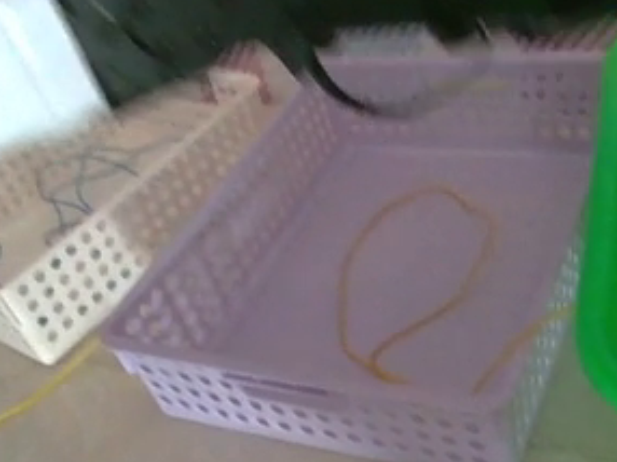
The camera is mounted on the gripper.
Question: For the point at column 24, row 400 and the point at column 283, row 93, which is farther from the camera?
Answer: the point at column 283, row 93

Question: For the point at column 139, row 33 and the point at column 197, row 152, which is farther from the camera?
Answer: the point at column 197, row 152

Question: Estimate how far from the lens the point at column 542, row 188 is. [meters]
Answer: 0.634m

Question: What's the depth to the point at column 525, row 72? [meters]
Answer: 0.638m

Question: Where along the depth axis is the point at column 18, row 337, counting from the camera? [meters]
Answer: 0.616m

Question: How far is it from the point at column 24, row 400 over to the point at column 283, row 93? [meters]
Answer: 0.408m

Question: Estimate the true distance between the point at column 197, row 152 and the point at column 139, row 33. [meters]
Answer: 0.388m

